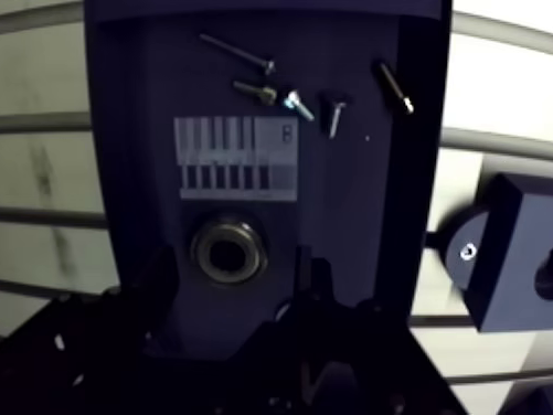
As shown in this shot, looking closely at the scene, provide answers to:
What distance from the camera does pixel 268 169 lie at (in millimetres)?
173

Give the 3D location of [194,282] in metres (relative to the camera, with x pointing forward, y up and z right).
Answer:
(0.199, -0.035, -0.039)

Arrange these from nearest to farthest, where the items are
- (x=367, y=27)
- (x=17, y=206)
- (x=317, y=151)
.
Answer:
(x=367, y=27)
(x=317, y=151)
(x=17, y=206)

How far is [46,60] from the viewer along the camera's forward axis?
16.4cm

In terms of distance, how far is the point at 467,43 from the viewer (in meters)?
0.151

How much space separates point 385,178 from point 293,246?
0.166 feet

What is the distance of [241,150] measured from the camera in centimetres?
17.0

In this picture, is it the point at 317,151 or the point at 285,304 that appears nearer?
the point at 317,151

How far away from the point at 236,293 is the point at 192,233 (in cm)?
3.7

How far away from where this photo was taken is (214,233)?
175 millimetres

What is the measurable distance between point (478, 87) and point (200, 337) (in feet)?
0.594

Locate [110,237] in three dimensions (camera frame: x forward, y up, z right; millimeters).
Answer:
(161, -12, -67)

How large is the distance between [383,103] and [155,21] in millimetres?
96

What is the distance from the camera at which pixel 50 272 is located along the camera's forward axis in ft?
0.696

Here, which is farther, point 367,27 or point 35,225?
point 35,225

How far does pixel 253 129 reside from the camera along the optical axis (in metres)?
0.166

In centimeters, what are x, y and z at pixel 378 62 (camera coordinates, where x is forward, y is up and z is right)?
(15.1, 5.6, 3.8)

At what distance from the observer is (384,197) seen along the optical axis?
0.574 feet

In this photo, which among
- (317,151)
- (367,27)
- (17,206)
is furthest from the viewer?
(17,206)

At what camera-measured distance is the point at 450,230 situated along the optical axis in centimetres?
18.1

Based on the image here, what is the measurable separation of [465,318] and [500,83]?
0.426 feet

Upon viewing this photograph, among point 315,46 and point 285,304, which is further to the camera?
point 285,304

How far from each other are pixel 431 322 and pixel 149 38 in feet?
0.644
